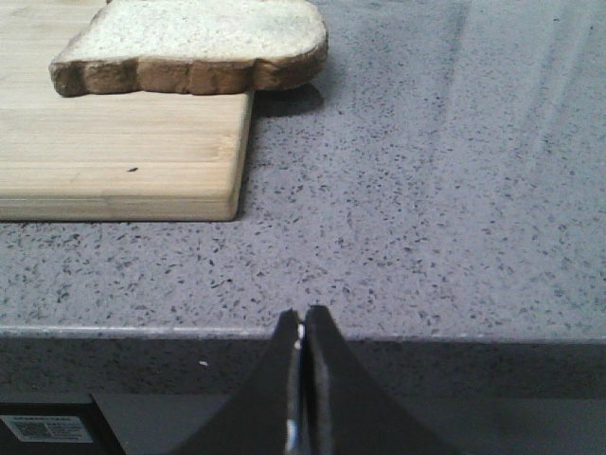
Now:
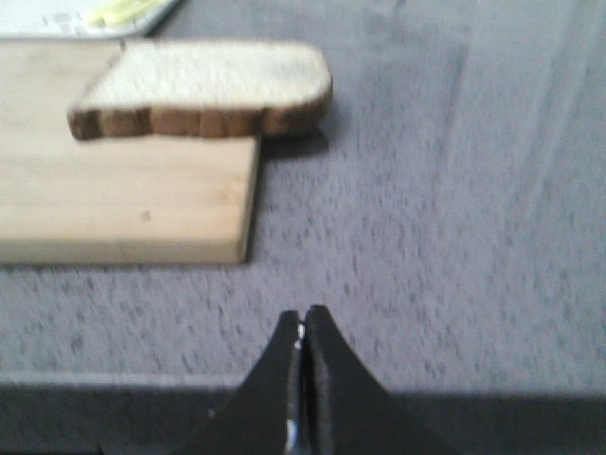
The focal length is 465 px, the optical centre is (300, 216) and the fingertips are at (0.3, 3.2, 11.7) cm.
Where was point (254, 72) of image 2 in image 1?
[245, 24]
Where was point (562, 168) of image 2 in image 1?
[564, 124]
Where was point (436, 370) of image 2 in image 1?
[431, 318]
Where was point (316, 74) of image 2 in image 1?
[311, 26]
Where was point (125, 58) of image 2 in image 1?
[110, 10]
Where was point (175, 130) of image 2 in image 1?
[163, 85]
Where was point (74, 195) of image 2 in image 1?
[57, 150]
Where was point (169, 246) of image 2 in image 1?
[157, 201]
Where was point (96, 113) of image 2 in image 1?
[80, 67]
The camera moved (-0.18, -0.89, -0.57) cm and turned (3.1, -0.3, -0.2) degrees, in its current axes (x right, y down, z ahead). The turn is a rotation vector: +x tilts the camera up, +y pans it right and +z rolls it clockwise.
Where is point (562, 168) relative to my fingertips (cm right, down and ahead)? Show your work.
Match in image 1: (564, 124)
Lens distortion: small
With the camera's turn undone = (564, 124) rotated by (-3.1, 0.3, 0.2) degrees = (565, 151)
Disparity in y = 151 - 168 = -17 px
Pixels from centre = 151 - 216 = -65 px
Depth = (focal length × move down - pixels from centre × move ahead) / disparity = (465 × (-0.89) - (-65) × (-0.57)) / (-17) = (-413.85 - 37.05) / (-17) = -450.9 / (-17) = 26.5 cm
Right of the camera = (x - centre x) × depth / focal length = (562 - 300) × 26.5 / 465 = 14.9 cm
Down from the camera = (y - centre y) × depth / focal length = (168 - 216) × 26.5 / 465 = -2.7 cm
From the fingertips = (right, down, depth) - fingertips = (14.9, -2.7, 26.5) - (0.3, 3.2, 11.7) = (14.6, -5.9, 14.8) cm
Between the fingers? no
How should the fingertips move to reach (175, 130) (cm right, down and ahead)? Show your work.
Match in image 1: (163, 85)
Lens distortion: small
With the camera's turn undone = (163, 85) rotated by (-3.1, 0.3, 0.2) degrees = (168, 111)
Disparity in y = 111 - 130 = -19 px
Pixels from centre = 111 - 216 = -105 px
Depth = (focal length × move down - pixels from centre × move ahead) / disparity = (465 × (-0.89) - (-105) × (-0.57)) / (-19) = (-413.85 - 59.85) / (-19) = -473.7 / (-19) = 24.9 cm
Right of the camera = (x - centre x) × depth / focal length = (175 - 300) × 24.9 / 465 = -6.7 cm
Down from the camera = (y - centre y) × depth / focal length = (130 - 216) × 24.9 / 465 = -4.6 cm
From the fingertips = (right, down, depth) - fingertips = (-6.7, -4.6, 24.9) - (0.3, 3.2, 11.7) = (-7.0, -7.8, 13.2) cm
Between the fingers? no
